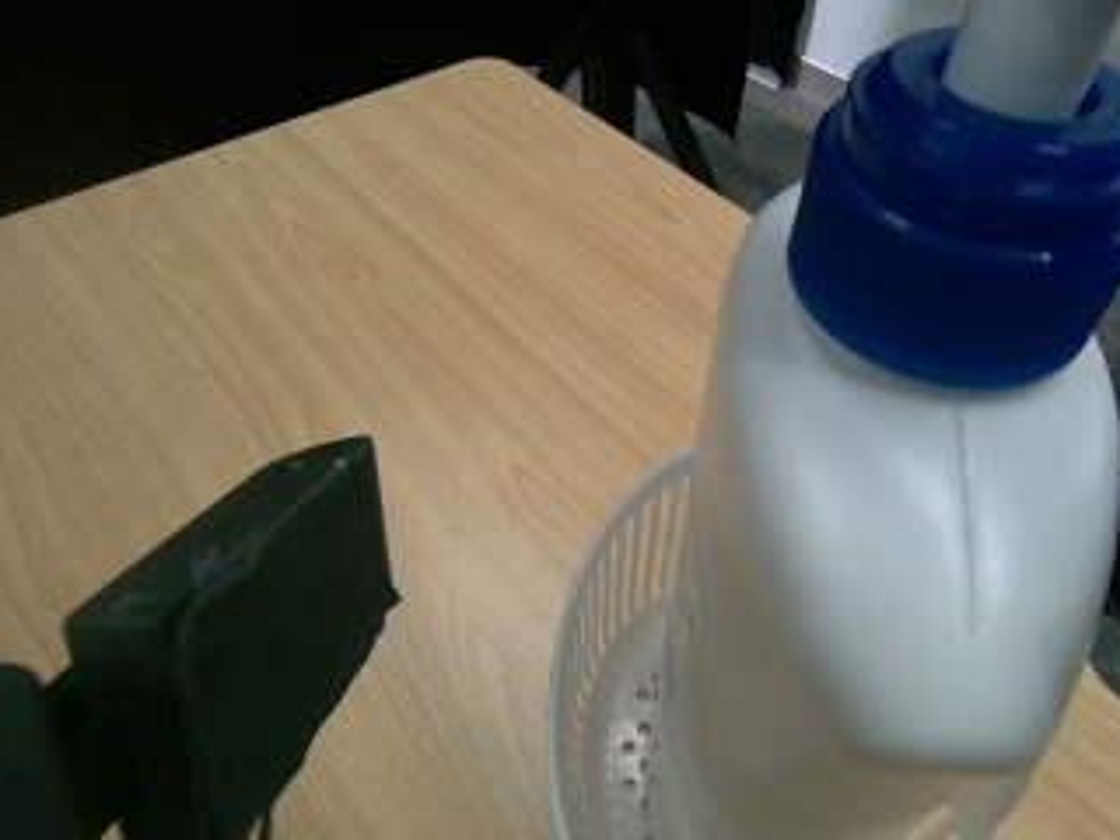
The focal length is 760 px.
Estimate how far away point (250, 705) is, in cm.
6.6
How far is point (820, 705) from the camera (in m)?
0.071
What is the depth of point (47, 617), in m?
0.276
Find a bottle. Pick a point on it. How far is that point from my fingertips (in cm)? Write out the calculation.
Where the fingertips would meet: pixel (733, 477), depth ≈ 11.2 cm
Bottle: pixel (894, 586), depth ≈ 6.7 cm
Ahead = object depth − fingertip depth = 6.7 − 11.2 = -4.5 cm
Right of the fingertips ≈ 1.1 cm
Down from the fingertips ≈ 0.6 cm
Straight-line distance = √(ahead² + right² + down²) = √((-4.5)² + 1.1² + 0.6²) = 4.7 cm
